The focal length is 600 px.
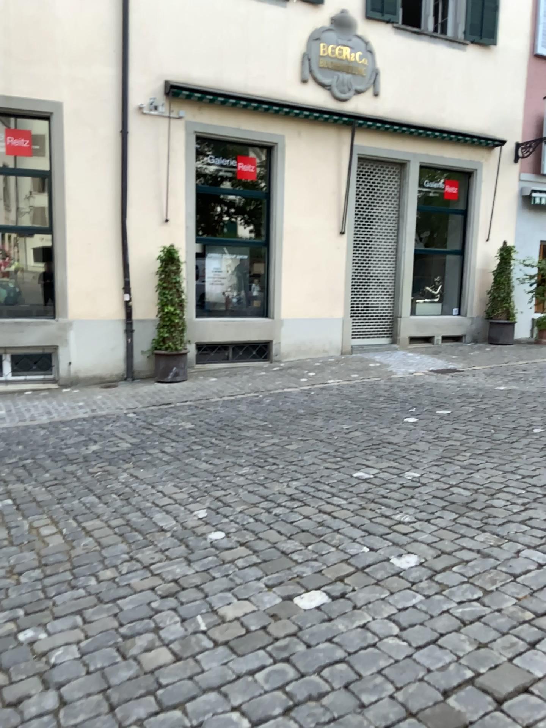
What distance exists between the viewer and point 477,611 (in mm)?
2506

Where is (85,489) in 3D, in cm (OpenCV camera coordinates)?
(-142, 96, 453)

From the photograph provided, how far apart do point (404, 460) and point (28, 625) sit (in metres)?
3.01

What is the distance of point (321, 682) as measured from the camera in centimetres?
212

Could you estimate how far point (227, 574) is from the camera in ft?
9.81

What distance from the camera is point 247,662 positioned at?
2264 mm

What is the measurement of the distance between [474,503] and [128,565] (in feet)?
6.93

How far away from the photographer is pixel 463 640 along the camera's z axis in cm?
232

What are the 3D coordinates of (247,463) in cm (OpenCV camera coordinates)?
(-22, 84, 496)

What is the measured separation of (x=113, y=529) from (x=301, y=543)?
121cm

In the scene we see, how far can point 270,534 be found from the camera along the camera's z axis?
345 centimetres

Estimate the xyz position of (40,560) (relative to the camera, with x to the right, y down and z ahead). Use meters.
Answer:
(-1.29, 1.09, 3.31)

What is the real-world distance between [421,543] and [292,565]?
0.71m

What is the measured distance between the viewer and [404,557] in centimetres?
304

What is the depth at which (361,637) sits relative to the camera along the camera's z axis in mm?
2375

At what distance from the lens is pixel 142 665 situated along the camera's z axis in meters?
2.29
